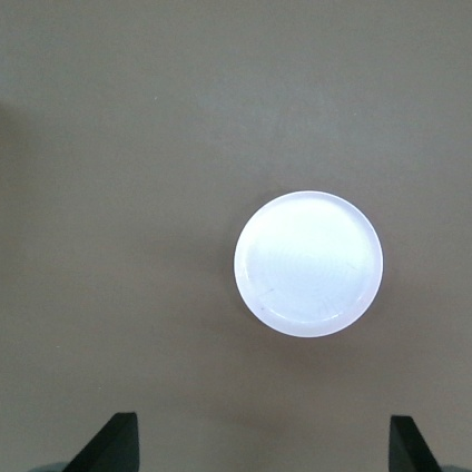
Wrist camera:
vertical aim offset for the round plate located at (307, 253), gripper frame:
Up: 3.5 cm.
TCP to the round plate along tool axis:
39.2 cm.
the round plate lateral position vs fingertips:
Right: 2.9 cm.
